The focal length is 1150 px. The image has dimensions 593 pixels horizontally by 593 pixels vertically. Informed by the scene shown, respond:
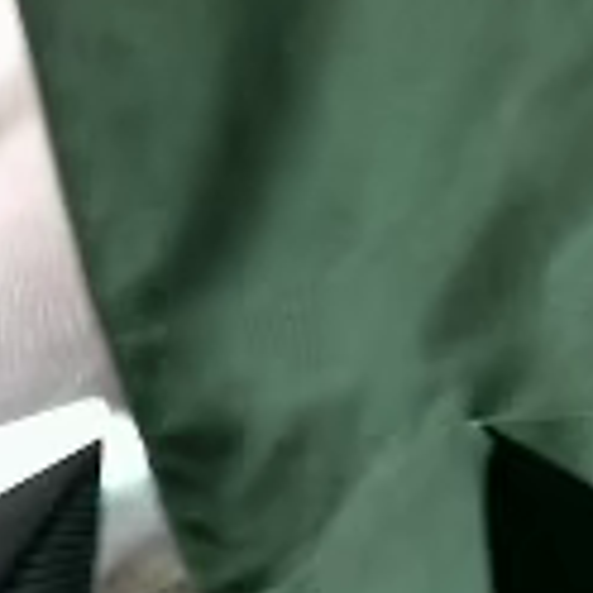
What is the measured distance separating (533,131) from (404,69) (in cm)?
3.4

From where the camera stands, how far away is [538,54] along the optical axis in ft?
0.631

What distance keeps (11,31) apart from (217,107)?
31 mm

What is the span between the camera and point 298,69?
0.552 ft

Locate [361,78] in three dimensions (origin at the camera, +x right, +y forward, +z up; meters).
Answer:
(0.010, 0.174, 0.033)

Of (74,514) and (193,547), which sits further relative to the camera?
(193,547)

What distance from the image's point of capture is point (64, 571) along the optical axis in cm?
14.1

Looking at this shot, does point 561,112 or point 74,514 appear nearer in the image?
point 74,514

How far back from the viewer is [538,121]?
7.88 inches

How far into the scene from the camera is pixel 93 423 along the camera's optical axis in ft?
0.650

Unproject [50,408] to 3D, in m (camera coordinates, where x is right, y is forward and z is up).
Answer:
(-0.041, 0.193, -0.019)

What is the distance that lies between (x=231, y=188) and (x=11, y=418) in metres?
0.056

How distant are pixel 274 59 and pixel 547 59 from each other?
53 millimetres

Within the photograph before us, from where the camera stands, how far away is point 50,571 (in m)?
0.133

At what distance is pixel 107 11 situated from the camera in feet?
0.507

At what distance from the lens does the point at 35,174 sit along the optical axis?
0.174 m

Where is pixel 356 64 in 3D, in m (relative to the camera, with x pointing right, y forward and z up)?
(0.009, 0.172, 0.035)

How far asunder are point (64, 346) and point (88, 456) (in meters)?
0.040

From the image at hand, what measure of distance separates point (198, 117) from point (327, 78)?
2.0 centimetres

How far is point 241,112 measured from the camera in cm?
16.9
